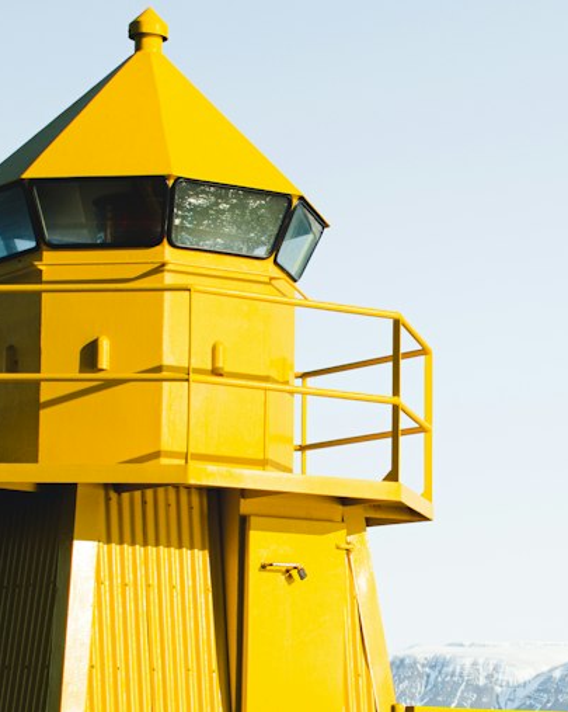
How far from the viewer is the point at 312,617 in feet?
45.7

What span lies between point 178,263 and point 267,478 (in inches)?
70.9

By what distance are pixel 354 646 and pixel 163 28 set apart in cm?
522

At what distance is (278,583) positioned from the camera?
13.8m

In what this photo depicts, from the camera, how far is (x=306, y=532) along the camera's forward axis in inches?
554

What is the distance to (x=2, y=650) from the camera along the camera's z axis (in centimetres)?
1363

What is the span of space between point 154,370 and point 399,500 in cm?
202

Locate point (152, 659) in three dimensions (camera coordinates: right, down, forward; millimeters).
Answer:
(-933, 2142, 13298)

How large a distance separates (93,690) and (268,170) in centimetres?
417

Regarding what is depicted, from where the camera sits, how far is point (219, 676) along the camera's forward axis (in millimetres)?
13501

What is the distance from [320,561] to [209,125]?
3.44 m

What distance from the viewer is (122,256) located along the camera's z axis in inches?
552

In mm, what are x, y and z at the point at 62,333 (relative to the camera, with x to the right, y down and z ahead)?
(-1609, -157, 13895)

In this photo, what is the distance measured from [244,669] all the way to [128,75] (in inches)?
189

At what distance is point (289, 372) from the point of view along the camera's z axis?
14440mm

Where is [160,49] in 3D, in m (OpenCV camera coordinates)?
(-0.99, -2.45, 15.47)

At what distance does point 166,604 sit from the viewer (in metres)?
13.5

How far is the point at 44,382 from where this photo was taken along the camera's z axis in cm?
1390
